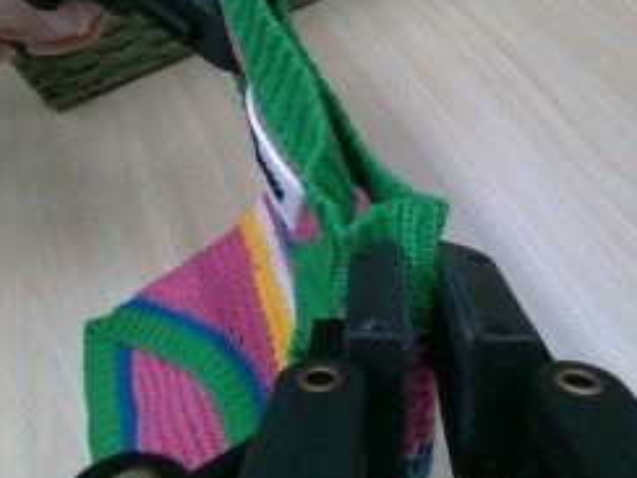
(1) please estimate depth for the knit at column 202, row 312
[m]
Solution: ~0.276 meters
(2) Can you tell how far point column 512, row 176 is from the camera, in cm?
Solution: ~28.8 centimeters
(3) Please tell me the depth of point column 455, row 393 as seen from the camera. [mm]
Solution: ~79 millimeters
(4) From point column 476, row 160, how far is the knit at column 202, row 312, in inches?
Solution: ~6.3 inches
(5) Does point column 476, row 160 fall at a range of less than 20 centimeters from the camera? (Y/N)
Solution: N
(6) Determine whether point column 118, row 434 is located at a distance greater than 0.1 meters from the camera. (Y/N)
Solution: Y
